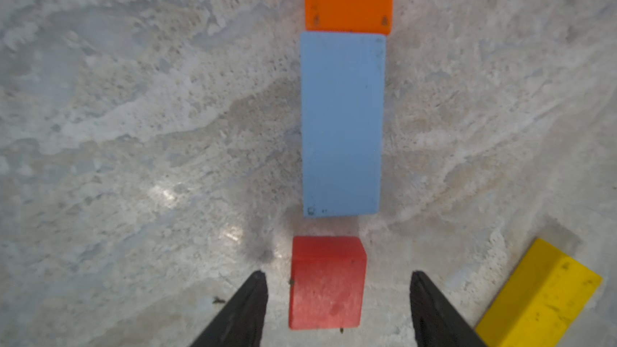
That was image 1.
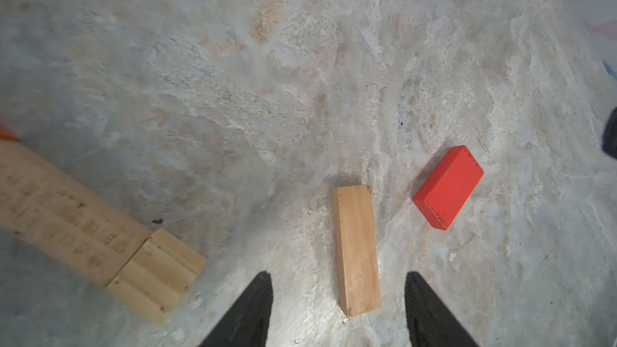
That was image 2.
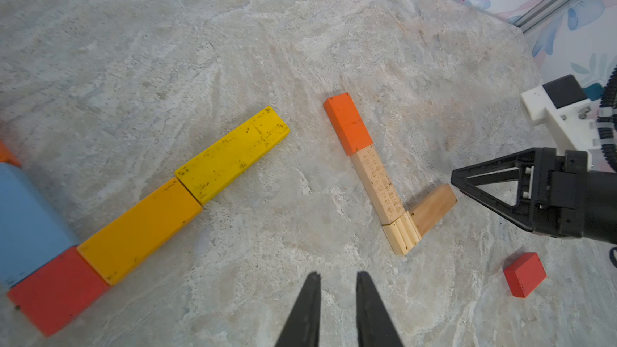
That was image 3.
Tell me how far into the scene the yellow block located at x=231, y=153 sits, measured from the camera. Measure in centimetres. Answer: 19.4 centimetres.
